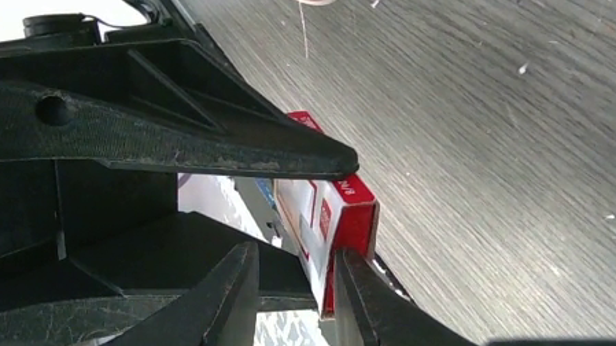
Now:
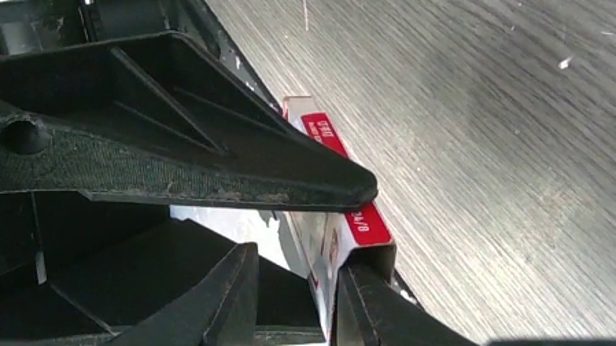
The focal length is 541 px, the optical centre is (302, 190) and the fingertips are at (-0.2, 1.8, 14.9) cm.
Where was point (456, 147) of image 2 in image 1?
[439, 150]
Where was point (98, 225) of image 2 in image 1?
[112, 213]
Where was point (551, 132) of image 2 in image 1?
[515, 128]
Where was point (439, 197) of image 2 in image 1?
[426, 196]
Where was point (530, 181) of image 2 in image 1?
[501, 173]
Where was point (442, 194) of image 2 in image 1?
[429, 193]
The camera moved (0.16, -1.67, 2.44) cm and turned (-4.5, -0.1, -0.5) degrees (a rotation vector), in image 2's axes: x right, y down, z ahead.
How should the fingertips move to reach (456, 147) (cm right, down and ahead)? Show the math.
Match in image 1: (439, 150)
Lens distortion: small
Corrected for the turn = (439, 150) rotated by (4.5, 0.1, 0.5) degrees = (442, 108)
Disparity in y = 108 − 147 = -39 px
Pixels from centre = 108 − 190 = -82 px
Depth = (focal length × move down − pixels from centre × move ahead) ÷ disparity = (541 × (-1.67) − (-82) × 2.44) ÷ (-39) = (-903.47 − (-200.08)) ÷ (-39) = -703.39 ÷ (-39) = 18.0 cm
Right of the camera = (x − centre x) × depth ÷ focal length = (456 − 302) × 18.0 ÷ 541 = 5.1 cm
Down from the camera = (y − centre y) × depth ÷ focal length = (147 − 190) × 18.0 ÷ 541 = -1.4 cm
From the fingertips = (right, down, depth) − fingertips = (5.1, -1.4, 18.0) − (-0.2, 1.8, 14.9) = (5.3, -3.2, 3.1) cm
Would the fingertips close on that exact spot? no
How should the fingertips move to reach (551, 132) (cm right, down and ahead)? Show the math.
Match in image 1: (515, 128)
Lens distortion: small
Corrected for the turn = (515, 128) rotated by (4.5, 0.1, 0.5) degrees = (519, 86)
Disparity in y = 86 − 132 = -46 px
Pixels from centre = 86 − 190 = -104 px
Depth = (focal length × move down − pixels from centre × move ahead) ÷ disparity = (541 × (-1.67) − (-104) × 2.44) ÷ (-46) = (-903.47 − (-253.76)) ÷ (-46) = -649.71 ÷ (-46) = 14.1 cm
Right of the camera = (x − centre x) × depth ÷ focal length = (551 − 302) × 14.1 ÷ 541 = 6.5 cm
Down from the camera = (y − centre y) × depth ÷ focal length = (132 − 190) × 14.1 ÷ 541 = -1.5 cm
From the fingertips = (right, down, depth) − fingertips = (6.5, -1.5, 14.1) − (-0.2, 1.8, 14.9) = (6.7, -3.3, -0.8) cm
Would the fingertips close on that exact spot? no
